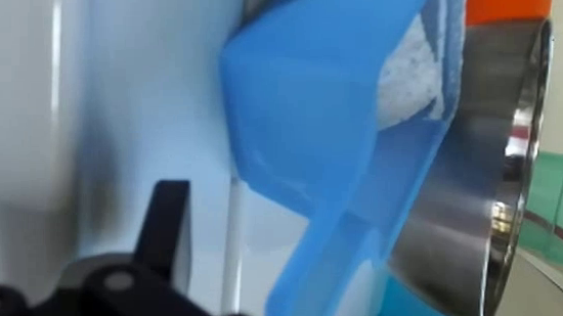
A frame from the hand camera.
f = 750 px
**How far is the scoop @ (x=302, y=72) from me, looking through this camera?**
Roughly 16.7cm.

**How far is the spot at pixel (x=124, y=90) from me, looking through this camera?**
Roughly 14.6cm.

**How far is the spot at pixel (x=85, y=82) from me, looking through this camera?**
Roughly 13.4cm.

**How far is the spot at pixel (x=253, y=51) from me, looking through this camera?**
Roughly 17.7cm.

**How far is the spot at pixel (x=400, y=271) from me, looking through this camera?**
Roughly 27.9cm.

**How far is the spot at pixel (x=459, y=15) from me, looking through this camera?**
Roughly 21.8cm.

